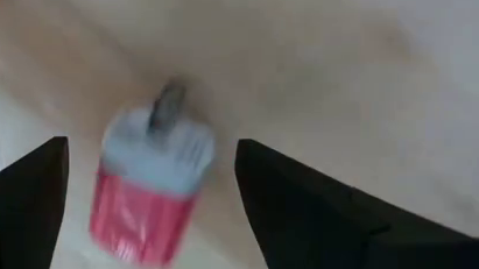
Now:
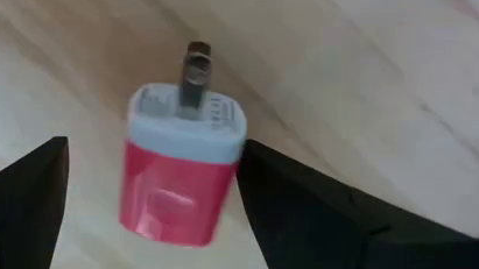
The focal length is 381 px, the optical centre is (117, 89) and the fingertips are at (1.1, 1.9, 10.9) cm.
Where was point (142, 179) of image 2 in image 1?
[113, 201]
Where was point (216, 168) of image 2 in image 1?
[180, 193]
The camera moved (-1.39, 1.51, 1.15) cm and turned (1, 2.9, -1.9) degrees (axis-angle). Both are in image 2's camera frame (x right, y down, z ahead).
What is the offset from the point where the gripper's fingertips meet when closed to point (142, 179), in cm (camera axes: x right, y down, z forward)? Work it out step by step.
In image 1: (113, 201)
Lens distortion: small
Corrected for the turn = (113, 201) rotated by (-1, -2.9, 1.9) degrees = (90, 208)
Parallax in x = 90 - 142 = -52 px
Pixels from centre = 90 - 117 = -27 px
Depth = (focal length * move right - pixels from centre * move ahead) / parallax = (381 * (-1.39) - (-27) * 1.15) / (-52) = (-529.59 - (-31.05)) / (-52) = -498.54 / (-52) = 9.6 cm
Right of the camera = (x - centre x) * depth / focal length = (142 - 117) * 9.6 / 381 = 0.6 cm
Down from the camera = (y - centre y) * depth / focal length = (179 - 89) * 9.6 / 381 = 2.3 cm
Offset = (right, down, depth) - fingertips = (0.6, 2.3, 9.6) - (1.1, 1.9, 10.9) = (-0.5, 0.4, -1.3) cm
Between the fingers? yes
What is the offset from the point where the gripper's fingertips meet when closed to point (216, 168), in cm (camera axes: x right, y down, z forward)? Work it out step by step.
In image 1: (180, 193)
Lens distortion: small
Corrected for the turn = (180, 193) rotated by (-1, -2.9, 1.9) degrees = (157, 201)
Parallax in x = 157 - 216 = -59 px
Pixels from centre = 157 - 117 = 40 px
Depth = (focal length * move right - pixels from centre * move ahead) / parallax = (381 * (-1.39) - 40 * 1.15) / (-59) = (-529.59 - 46) / (-59) = -575.59 / (-59) = 9.8 cm
Right of the camera = (x - centre x) * depth / focal length = (216 - 117) * 9.8 / 381 = 2.5 cm
Down from the camera = (y - centre y) * depth / focal length = (168 - 89) * 9.8 / 381 = 2.0 cm
Offset = (right, down, depth) - fingertips = (2.5, 2.0, 9.8) - (1.1, 1.9, 10.9) = (1.4, 0.1, -1.1) cm
Between the fingers? yes
